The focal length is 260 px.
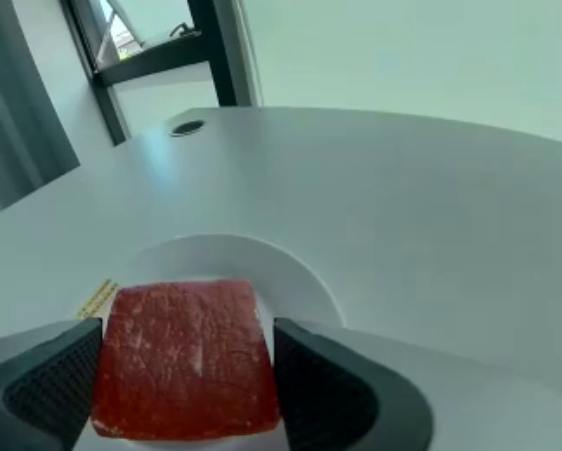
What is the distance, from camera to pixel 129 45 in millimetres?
1096

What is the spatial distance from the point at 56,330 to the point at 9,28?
179.6 centimetres

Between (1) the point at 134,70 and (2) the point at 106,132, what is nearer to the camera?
(1) the point at 134,70

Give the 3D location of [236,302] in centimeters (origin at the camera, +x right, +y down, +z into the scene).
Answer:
(-1.6, 3.0, 10.1)

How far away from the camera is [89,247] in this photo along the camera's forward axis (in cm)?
18.2

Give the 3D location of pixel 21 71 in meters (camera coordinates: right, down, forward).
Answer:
(-1.485, -0.931, 0.878)

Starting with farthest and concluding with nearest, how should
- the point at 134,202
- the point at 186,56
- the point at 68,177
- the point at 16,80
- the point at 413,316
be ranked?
the point at 16,80 → the point at 186,56 → the point at 68,177 → the point at 134,202 → the point at 413,316

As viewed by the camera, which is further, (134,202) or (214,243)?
(134,202)

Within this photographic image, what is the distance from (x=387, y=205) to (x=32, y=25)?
154.9 centimetres

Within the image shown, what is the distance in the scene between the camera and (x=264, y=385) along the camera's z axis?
82 mm

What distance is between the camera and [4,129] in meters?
0.989

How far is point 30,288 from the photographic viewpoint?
0.465 feet

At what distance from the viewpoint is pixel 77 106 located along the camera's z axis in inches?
38.73

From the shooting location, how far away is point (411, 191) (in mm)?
212

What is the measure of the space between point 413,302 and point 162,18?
1.372 metres

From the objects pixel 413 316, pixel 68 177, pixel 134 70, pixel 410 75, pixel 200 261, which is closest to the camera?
pixel 413 316

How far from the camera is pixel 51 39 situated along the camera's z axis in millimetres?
732

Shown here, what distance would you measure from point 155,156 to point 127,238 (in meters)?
0.173

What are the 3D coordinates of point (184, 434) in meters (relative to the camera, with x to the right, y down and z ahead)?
(-0.023, 0.063, 0.065)

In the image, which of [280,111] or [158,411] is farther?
[280,111]

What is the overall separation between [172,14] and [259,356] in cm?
131.4

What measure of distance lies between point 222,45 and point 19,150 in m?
1.661

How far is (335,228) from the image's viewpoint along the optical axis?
0.616ft
